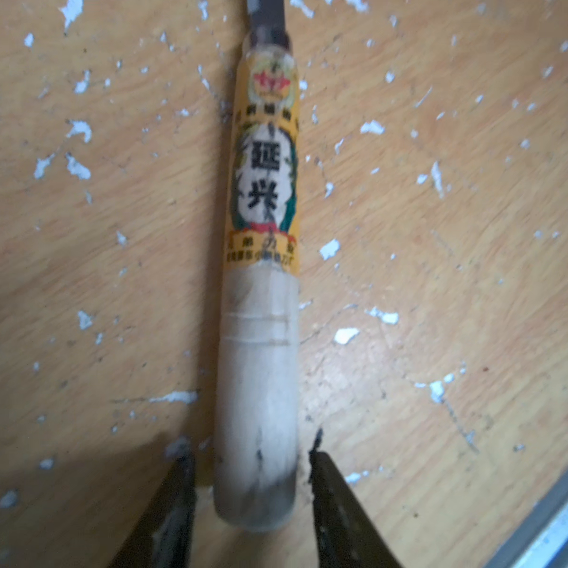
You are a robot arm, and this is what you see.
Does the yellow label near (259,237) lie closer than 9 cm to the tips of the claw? yep
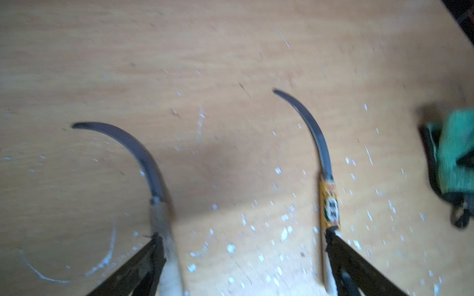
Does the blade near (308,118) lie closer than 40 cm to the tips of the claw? yep
